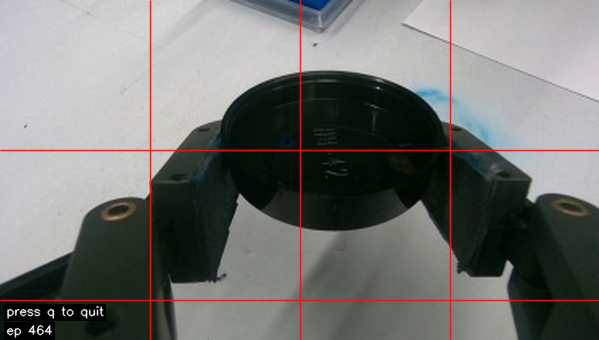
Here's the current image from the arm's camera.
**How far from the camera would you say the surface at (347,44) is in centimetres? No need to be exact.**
19

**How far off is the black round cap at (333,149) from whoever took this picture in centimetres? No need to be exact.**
10

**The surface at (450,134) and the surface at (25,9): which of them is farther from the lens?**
surface at (25,9)

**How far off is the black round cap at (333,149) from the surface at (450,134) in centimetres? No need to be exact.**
3

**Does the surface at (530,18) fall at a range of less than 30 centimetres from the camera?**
Yes.

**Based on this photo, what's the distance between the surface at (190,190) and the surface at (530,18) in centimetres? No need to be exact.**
20

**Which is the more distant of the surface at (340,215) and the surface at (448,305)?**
surface at (448,305)

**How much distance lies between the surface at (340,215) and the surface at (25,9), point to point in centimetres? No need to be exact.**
31

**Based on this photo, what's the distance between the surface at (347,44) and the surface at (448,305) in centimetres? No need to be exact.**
14

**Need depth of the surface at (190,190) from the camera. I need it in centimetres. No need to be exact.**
7

